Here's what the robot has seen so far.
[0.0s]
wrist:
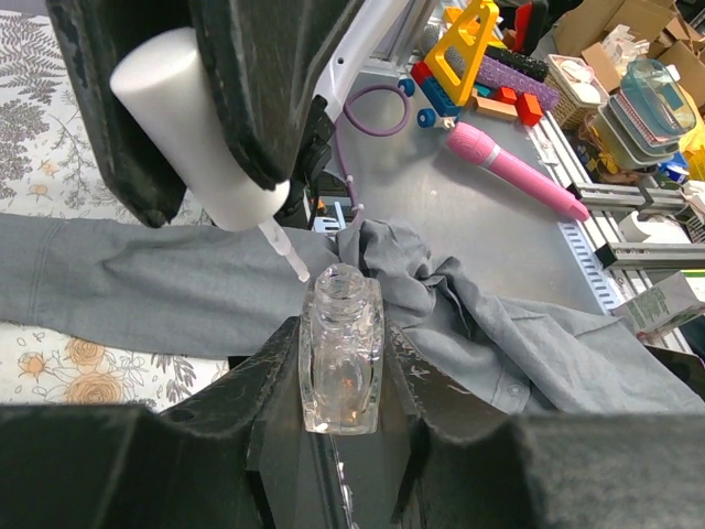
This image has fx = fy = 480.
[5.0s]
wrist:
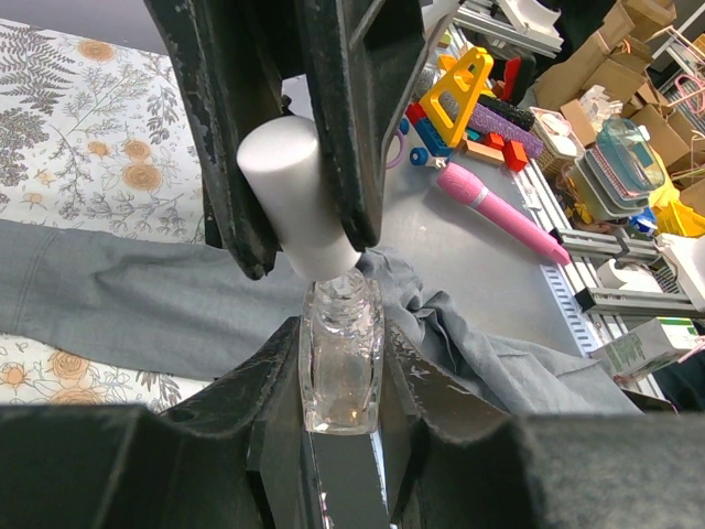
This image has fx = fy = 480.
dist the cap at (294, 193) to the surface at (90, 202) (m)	0.465
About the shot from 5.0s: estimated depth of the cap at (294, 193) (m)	0.082
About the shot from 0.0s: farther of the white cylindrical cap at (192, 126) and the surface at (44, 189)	surface at (44, 189)
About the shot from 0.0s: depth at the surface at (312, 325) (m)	0.123
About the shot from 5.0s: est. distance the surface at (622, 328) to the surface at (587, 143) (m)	2.255
